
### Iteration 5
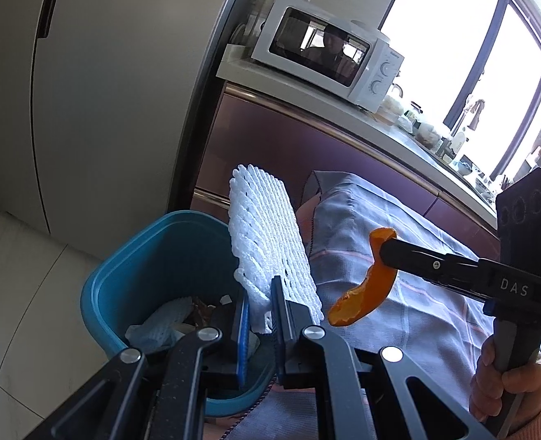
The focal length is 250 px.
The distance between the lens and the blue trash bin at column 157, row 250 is 284 mm.
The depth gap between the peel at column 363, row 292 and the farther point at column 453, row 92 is 892 mm.
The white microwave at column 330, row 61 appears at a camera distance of 651 mm.

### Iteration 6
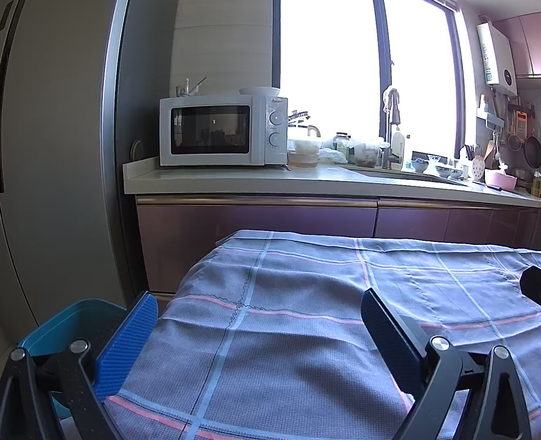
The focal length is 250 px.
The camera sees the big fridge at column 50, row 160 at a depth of 486 mm.
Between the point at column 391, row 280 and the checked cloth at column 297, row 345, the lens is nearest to the checked cloth at column 297, row 345.
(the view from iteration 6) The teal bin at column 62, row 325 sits 272 mm from the camera.
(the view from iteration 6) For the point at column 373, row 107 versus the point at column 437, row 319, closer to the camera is the point at column 437, row 319.
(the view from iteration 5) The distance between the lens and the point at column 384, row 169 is 654 mm.
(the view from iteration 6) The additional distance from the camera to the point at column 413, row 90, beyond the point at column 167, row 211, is 639 mm.
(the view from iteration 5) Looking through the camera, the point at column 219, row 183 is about 706 mm away.
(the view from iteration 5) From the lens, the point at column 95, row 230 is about 706 mm away.
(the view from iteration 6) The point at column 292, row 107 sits 1260 mm from the camera.
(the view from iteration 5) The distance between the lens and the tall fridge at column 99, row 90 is 431 mm.
